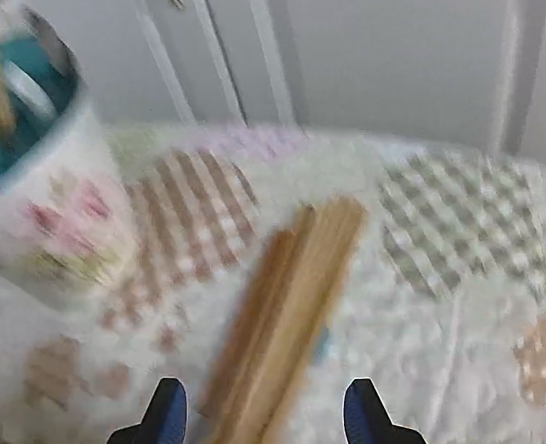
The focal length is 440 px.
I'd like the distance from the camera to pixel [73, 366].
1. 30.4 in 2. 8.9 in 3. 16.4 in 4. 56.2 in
2. 8.9 in
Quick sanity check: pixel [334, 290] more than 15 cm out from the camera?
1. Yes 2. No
1. Yes
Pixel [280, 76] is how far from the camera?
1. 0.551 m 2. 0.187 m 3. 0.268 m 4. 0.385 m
1. 0.551 m
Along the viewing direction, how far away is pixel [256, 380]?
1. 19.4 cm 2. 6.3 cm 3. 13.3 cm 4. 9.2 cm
1. 19.4 cm
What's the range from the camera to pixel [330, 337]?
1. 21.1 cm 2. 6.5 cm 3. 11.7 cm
1. 21.1 cm
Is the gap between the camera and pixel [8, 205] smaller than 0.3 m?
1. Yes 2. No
1. Yes
